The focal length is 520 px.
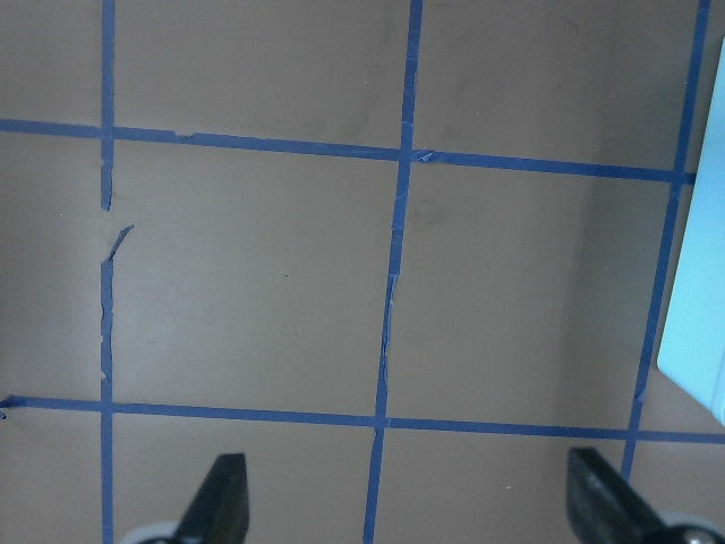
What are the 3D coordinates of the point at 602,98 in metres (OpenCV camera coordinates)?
(0.196, -0.144, 0.441)

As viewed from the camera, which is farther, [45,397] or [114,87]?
[45,397]

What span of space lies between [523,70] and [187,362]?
384 mm

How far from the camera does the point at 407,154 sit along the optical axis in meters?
0.443

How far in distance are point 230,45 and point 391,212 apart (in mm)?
188

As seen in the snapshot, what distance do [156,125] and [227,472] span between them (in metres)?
0.371

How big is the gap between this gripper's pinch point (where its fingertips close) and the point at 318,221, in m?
0.312

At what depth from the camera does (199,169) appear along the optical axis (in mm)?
439

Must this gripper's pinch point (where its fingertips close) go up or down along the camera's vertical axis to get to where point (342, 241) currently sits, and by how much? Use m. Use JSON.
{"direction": "up", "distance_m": 0.083}

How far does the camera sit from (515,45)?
0.431m

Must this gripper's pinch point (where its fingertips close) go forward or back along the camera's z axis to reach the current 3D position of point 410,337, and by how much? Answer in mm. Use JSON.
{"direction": "forward", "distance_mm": 312}

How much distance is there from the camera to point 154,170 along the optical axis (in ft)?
1.436

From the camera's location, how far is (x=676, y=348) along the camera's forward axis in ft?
1.509

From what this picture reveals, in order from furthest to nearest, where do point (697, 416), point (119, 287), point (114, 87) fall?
point (697, 416), point (119, 287), point (114, 87)

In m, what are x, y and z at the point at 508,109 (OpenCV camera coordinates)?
(0.116, -0.134, 0.440)

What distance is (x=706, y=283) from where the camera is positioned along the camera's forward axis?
0.428m

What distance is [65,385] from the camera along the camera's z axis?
1.533 ft

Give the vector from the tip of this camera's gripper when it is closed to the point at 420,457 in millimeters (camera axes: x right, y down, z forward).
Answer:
(38, 117, 333)

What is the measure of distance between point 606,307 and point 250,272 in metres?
0.320

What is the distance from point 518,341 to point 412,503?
186 mm

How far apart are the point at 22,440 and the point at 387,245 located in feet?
1.239

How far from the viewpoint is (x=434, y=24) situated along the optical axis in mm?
426

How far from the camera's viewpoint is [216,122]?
1.420ft

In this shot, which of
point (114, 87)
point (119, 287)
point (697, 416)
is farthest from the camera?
point (697, 416)

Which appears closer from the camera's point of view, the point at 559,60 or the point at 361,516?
the point at 559,60

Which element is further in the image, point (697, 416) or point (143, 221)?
point (697, 416)

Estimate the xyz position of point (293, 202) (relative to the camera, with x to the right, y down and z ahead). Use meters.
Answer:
(-0.064, -0.056, 0.447)
